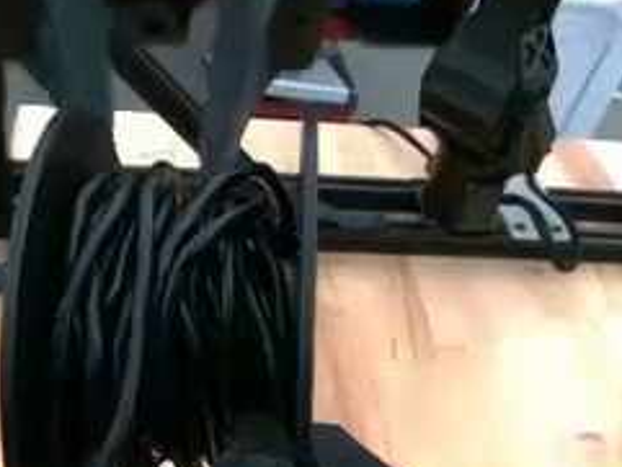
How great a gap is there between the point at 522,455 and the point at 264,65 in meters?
0.40

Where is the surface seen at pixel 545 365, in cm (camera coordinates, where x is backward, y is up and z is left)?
(-58.9, -9.2, -16.0)

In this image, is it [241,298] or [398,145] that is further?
[398,145]

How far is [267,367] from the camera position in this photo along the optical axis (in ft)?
0.39

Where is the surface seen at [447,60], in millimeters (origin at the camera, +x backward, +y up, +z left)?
(-585, 114, -89)

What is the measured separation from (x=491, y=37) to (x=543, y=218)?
171 millimetres

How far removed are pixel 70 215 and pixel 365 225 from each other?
0.53 m

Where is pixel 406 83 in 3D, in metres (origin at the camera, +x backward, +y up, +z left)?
(-2.453, 0.417, -0.260)

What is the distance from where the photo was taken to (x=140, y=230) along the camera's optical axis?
121 millimetres

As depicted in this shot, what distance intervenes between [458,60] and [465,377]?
8.32 inches

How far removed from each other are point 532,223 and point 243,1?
0.52m

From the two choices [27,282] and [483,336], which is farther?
[483,336]

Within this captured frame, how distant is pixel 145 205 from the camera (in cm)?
12.4

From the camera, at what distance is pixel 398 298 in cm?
61.9

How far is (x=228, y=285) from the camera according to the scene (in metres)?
0.12

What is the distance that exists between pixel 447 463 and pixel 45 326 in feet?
1.40

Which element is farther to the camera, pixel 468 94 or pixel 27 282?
pixel 468 94

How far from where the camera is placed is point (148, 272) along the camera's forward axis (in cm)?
11.7

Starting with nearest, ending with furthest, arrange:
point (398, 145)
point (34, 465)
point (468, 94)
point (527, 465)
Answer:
point (34, 465)
point (527, 465)
point (468, 94)
point (398, 145)

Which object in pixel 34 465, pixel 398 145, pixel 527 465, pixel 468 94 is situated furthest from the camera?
pixel 398 145

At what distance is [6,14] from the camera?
0.572ft

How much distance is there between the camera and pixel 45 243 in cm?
11.7

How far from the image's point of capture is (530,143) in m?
0.62
